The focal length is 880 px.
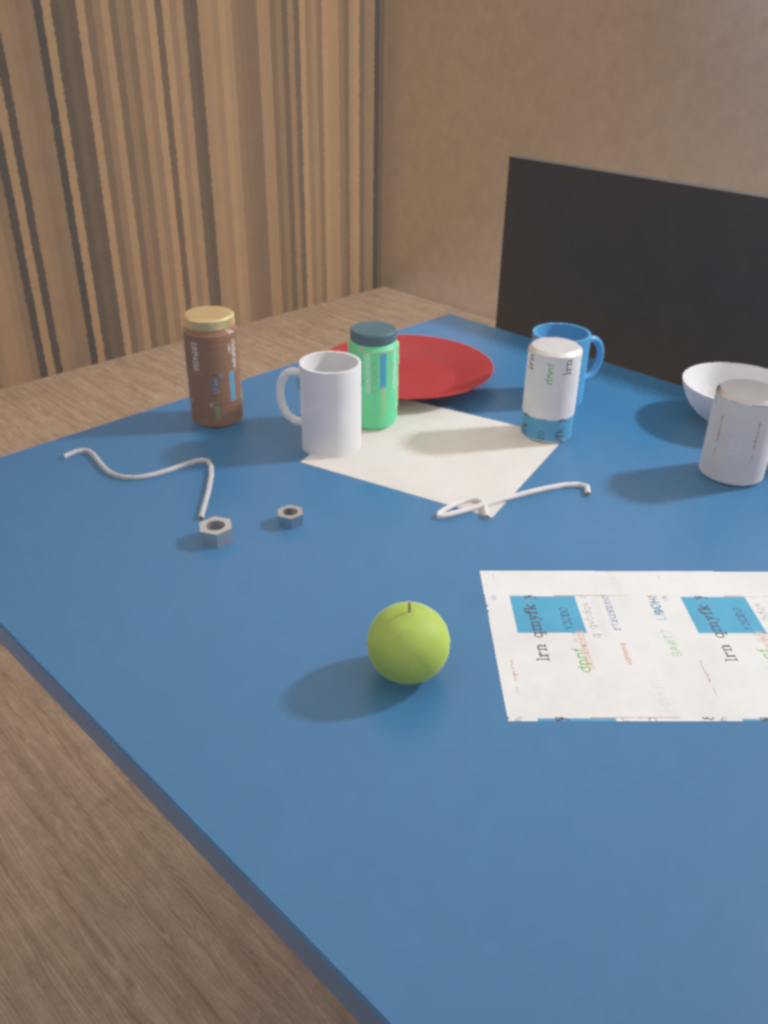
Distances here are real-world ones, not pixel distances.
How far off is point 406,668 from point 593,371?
0.709 m

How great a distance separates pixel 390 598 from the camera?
2.750ft

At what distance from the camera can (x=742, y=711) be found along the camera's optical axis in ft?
2.337

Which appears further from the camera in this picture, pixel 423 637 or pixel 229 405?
pixel 229 405

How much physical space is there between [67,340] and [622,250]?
270.5 centimetres

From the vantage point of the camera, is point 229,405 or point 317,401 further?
point 229,405

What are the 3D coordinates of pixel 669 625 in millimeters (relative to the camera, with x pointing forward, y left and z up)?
(808, -263, -104)

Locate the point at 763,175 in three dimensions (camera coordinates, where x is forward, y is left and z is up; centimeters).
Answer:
(312.9, -135.2, 119.9)

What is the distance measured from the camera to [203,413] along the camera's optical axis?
113.8 centimetres

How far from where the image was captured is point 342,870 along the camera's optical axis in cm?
57.9

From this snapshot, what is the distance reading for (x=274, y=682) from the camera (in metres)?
0.735

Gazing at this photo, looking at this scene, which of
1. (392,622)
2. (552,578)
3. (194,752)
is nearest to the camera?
(194,752)

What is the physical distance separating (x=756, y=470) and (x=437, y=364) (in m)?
0.513

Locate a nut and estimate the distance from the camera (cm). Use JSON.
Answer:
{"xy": [216, 532], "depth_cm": 90.3}

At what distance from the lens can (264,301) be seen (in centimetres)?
419.1

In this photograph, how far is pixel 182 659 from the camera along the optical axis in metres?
0.758

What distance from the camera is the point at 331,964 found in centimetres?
52.4

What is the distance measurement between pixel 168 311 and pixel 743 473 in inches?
127.55
